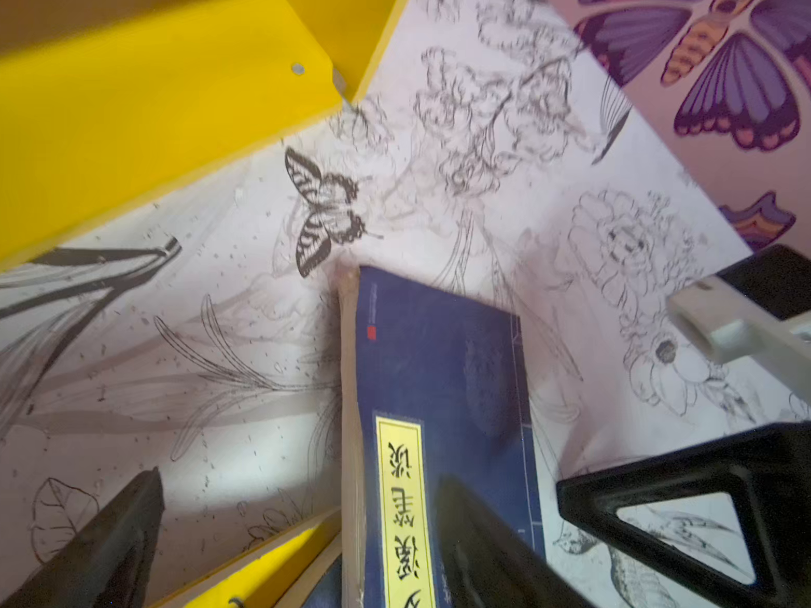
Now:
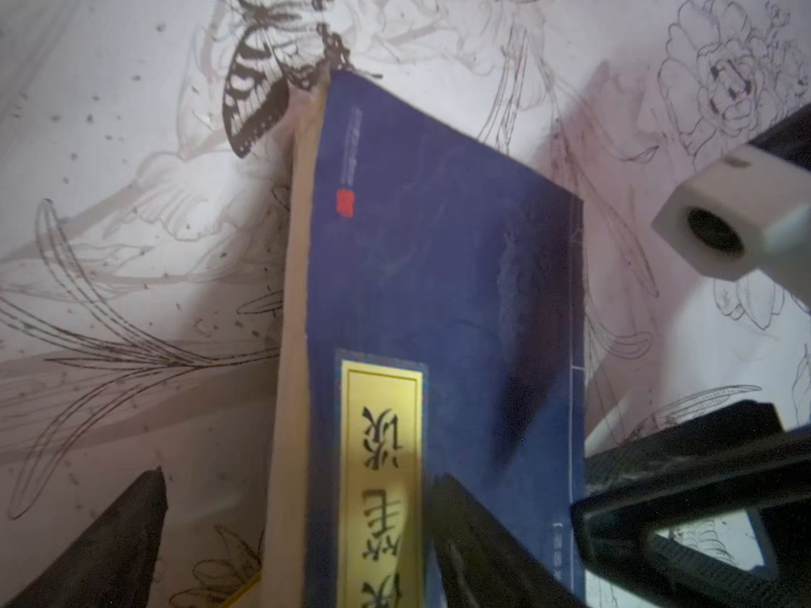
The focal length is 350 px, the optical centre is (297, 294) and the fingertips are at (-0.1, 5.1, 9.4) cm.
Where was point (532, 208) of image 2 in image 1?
[483, 324]
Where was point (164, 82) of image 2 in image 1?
[268, 239]
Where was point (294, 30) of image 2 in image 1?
[335, 214]
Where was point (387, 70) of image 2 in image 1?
[386, 234]
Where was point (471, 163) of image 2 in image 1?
[441, 303]
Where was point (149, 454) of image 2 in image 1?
[244, 436]
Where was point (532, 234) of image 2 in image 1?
[484, 340]
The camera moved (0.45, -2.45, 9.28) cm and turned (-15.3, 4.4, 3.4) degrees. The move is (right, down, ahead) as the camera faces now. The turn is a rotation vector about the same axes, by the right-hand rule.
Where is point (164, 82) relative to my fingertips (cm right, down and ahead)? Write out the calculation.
Same point in image 1: (268, 239)
Lens distortion: small
Without the rotation = (268, 239) rotated by (15.3, -4.4, -3.4) degrees = (231, 138)
Disparity in x = 231 − 164 = 67 px
Pixels from centre = 231 − 297 = -66 px
Depth = (focal length × move right − pixels from centre × move ahead) ÷ disparity = (350 × 0.45 − (-66) × 9.28) ÷ 67 = (157.5 − (-612.48)) ÷ 67 = 769.98 ÷ 67 = 11.5 cm
Right of the camera ≈ -4.4 cm
Down from the camera ≈ -6.5 cm
From the fingertips = (right, down, depth) − fingertips = (-4.4, -6.5, 11.5) − (-0.1, 5.1, 9.4) = (-4.3, -11.6, 2.1) cm
Would the fingertips close on that exact spot? no
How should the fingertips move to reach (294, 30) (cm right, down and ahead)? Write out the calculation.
Same point in image 1: (335, 214)
Lens distortion: small, but non-square pixels can throw off triangulation
Depth by eye ≈ 12.9 cm
Right of the camera ≈ -0.1 cm
Down from the camera ≈ -9.1 cm
From the fingertips = (right, down, depth) − fingertips = (-0.1, -9.1, 12.9) − (-0.1, 5.1, 9.4) = (0.0, -14.2, 3.5) cm
Would the fingertips close on that exact spot? no
